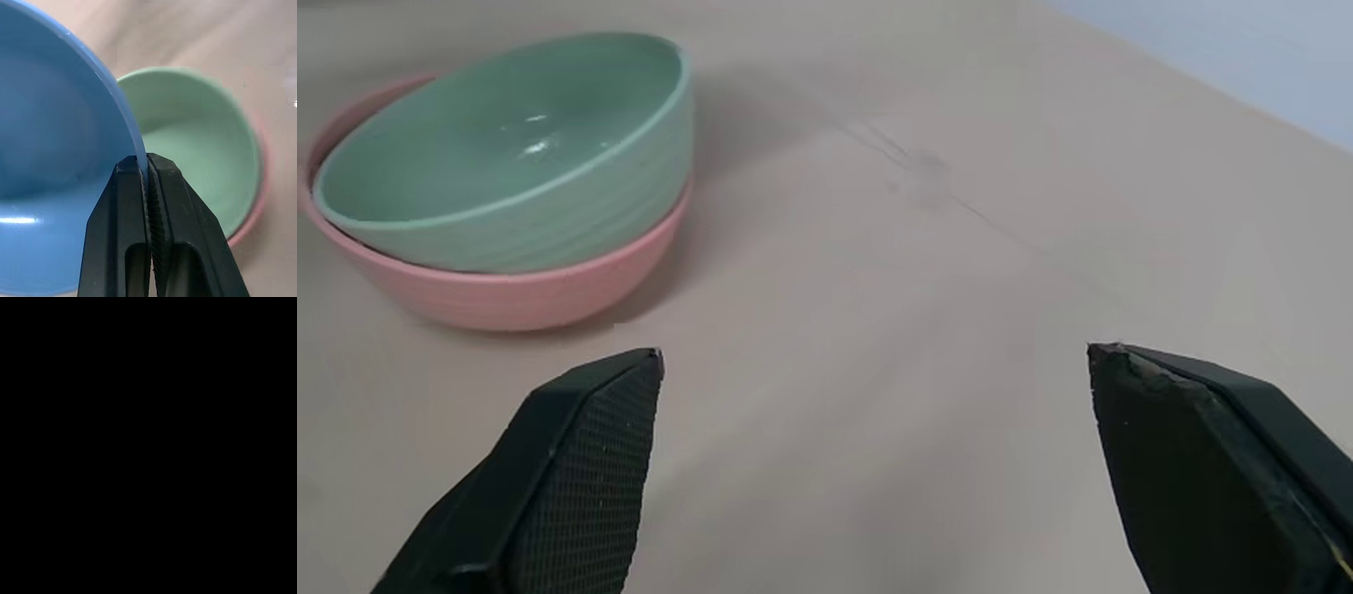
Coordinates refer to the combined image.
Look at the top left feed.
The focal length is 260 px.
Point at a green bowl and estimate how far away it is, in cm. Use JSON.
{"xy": [196, 140], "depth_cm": 22.3}
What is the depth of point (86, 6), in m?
0.38
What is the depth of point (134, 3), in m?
0.32
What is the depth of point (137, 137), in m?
0.08
